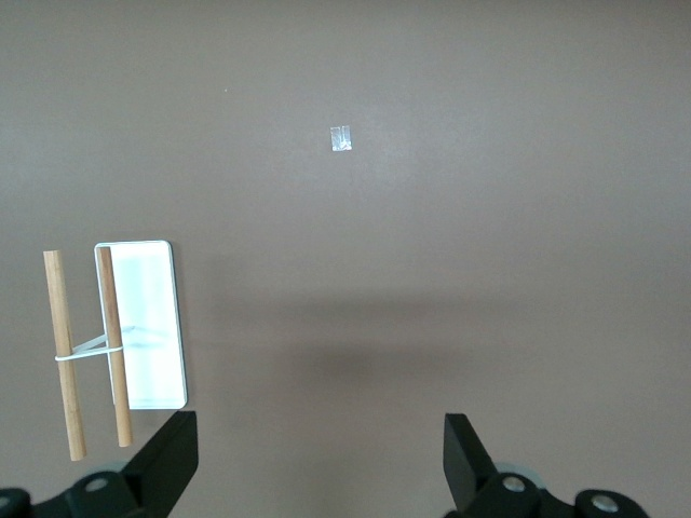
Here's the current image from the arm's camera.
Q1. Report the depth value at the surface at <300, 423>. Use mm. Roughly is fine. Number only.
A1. 588

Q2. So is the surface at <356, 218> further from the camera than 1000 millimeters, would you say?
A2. No

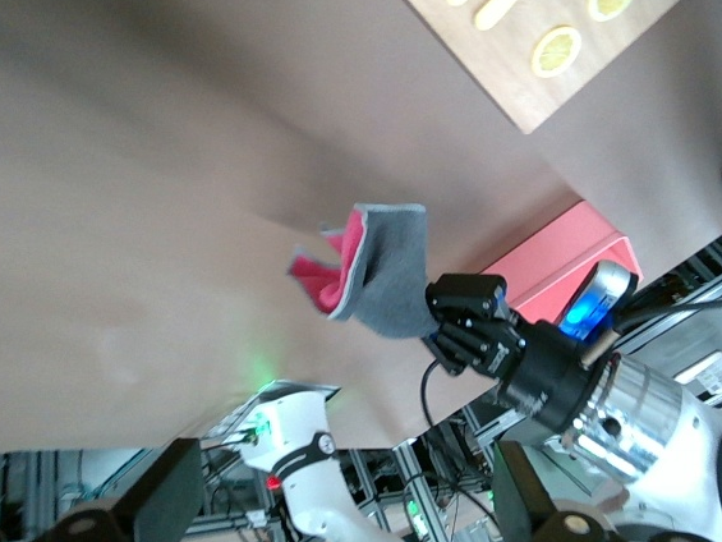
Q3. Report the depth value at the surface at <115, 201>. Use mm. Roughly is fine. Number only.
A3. 516

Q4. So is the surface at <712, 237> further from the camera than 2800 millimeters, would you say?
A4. No

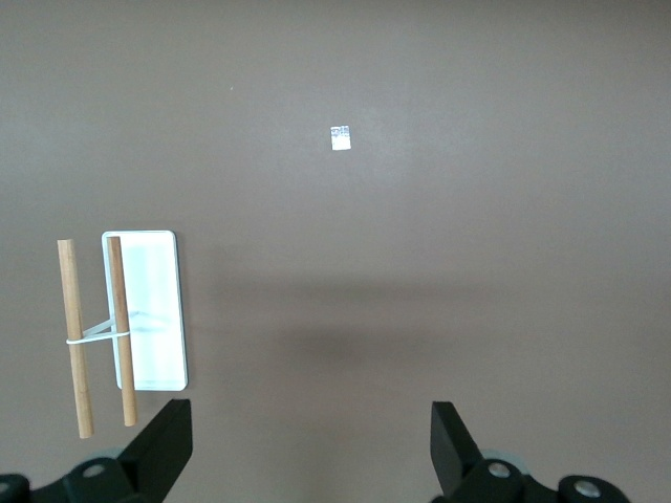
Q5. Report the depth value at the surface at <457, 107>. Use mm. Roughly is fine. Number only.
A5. 530

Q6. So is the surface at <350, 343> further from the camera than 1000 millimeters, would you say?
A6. No

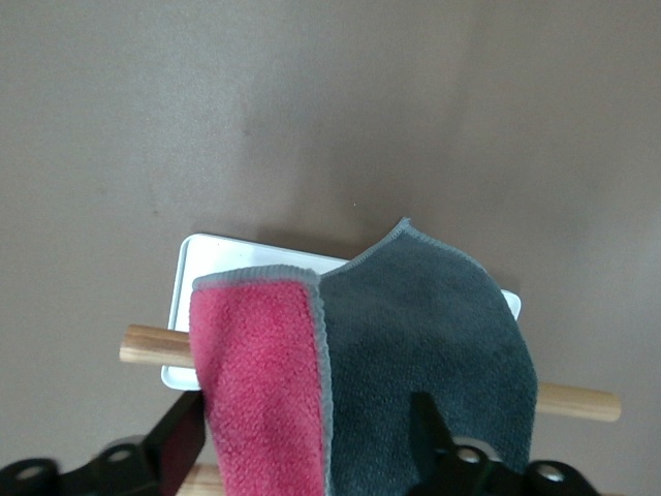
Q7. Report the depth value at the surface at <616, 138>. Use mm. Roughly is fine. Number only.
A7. 283

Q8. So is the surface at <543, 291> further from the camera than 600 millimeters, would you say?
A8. No

